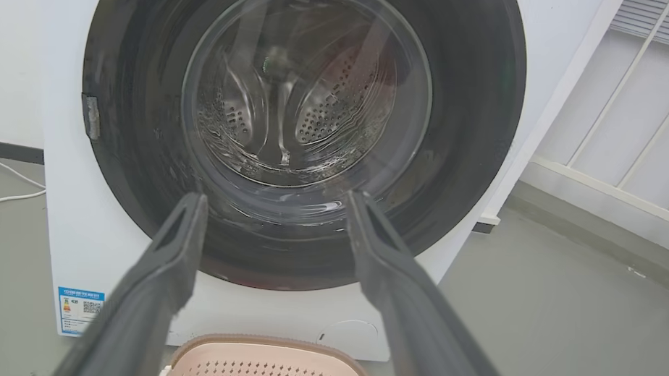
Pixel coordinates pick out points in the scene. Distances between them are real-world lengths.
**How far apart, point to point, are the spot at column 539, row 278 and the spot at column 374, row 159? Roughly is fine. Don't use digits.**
one thousand thirty-two millimetres

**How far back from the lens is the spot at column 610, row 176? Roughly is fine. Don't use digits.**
one thousand seven hundred fifty-nine millimetres

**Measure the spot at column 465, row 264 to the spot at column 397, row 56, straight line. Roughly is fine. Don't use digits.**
nine hundred twenty-nine millimetres

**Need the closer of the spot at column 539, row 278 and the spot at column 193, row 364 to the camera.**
the spot at column 193, row 364

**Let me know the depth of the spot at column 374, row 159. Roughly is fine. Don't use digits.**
five hundred thirty-four millimetres

